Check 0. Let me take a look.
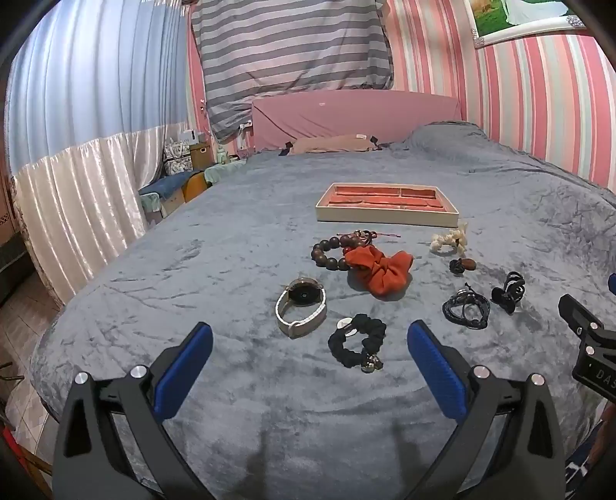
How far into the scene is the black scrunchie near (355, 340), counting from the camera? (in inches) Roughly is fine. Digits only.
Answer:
10
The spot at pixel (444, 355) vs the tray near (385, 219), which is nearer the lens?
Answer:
spot at pixel (444, 355)
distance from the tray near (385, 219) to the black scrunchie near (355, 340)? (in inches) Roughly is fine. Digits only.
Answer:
13
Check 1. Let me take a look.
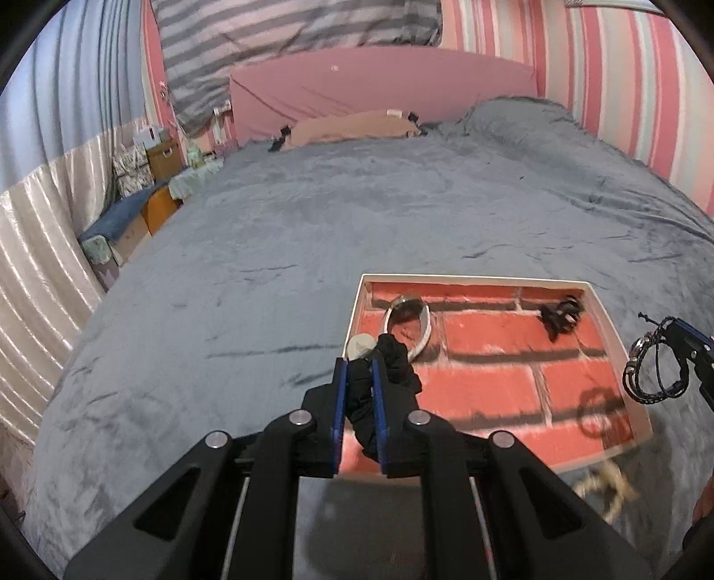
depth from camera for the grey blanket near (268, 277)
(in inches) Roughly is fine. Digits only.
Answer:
16
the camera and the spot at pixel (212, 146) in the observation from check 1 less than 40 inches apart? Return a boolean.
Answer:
false
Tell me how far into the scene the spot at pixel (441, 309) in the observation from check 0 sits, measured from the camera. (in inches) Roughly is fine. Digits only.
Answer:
11
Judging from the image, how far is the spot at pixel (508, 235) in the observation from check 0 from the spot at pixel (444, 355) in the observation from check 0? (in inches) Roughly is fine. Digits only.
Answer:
21
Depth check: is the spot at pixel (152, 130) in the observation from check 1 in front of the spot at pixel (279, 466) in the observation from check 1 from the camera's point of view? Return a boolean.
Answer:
false
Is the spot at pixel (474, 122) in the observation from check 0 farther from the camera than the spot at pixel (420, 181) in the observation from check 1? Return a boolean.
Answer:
true
